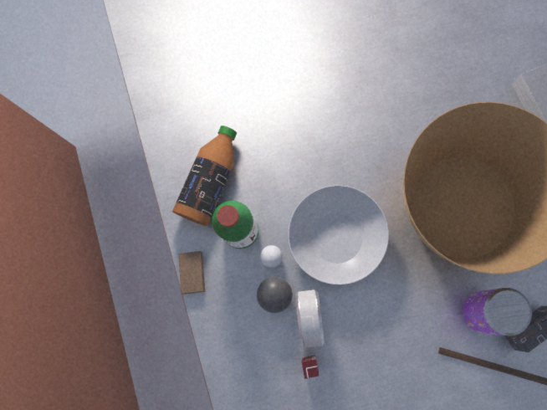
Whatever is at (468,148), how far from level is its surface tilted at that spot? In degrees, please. 75°.
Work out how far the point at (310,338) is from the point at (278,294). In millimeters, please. 84 mm.
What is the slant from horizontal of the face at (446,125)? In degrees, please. 78°.
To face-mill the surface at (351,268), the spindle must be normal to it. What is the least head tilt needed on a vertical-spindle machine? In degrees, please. 35°.
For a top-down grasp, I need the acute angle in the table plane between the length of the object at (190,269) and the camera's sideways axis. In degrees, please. 84°.
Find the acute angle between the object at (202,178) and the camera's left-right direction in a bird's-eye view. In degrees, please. 68°.
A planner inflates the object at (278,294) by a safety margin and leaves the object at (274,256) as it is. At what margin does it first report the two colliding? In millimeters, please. 17 mm.
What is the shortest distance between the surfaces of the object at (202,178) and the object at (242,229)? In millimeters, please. 19 mm.
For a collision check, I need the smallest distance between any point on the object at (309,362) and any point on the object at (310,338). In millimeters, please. 15 mm.
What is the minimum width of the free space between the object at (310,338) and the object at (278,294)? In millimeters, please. 6 mm.
